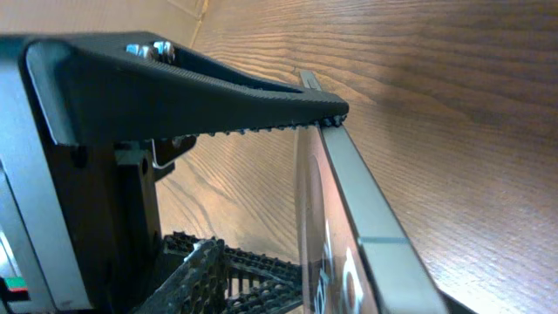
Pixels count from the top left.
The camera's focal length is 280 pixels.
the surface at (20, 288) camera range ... 6.4 cm
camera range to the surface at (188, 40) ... 70.2 cm
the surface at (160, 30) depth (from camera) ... 66.2 cm
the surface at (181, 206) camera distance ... 54.5 cm
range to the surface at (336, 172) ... 6.8 cm
